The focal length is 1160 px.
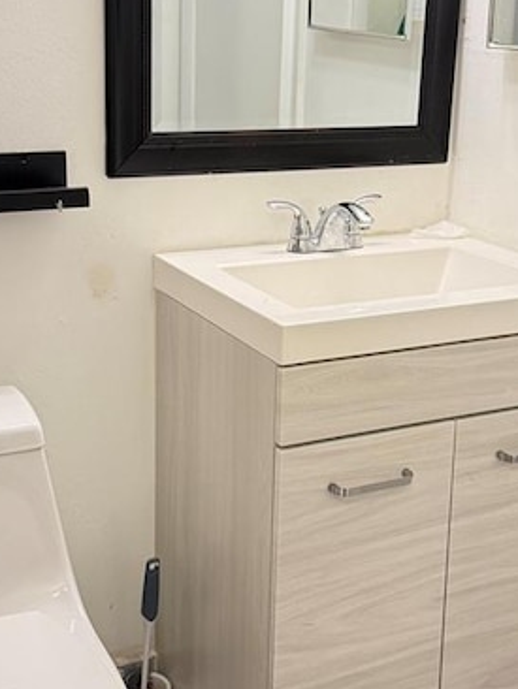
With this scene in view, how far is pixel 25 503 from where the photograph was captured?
70.6 inches

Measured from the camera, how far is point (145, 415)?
2127 millimetres

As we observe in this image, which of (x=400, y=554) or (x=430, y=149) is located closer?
(x=400, y=554)

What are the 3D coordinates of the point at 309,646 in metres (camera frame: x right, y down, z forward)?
(0.08, 0.46, 1.81)

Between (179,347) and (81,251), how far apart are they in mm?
235

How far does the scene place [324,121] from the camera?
6.97 ft

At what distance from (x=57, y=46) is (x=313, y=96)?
0.49m

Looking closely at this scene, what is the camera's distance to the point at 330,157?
2.14 meters

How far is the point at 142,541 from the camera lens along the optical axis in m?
2.19

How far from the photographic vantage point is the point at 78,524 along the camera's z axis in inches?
83.4

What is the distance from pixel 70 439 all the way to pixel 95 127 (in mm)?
552

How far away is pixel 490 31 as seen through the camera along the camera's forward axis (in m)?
2.08

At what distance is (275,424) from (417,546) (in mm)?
350

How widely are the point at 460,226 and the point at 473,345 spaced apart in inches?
20.6

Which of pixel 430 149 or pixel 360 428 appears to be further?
pixel 430 149

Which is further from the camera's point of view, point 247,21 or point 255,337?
point 247,21

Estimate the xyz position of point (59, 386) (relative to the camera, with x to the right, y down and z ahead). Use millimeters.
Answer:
(-347, 72, 2036)

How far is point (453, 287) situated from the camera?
84.5 inches

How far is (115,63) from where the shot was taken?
6.28ft

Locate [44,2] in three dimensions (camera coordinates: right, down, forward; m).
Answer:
(-0.35, -0.55, 1.86)

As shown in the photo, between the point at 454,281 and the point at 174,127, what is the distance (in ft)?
1.95
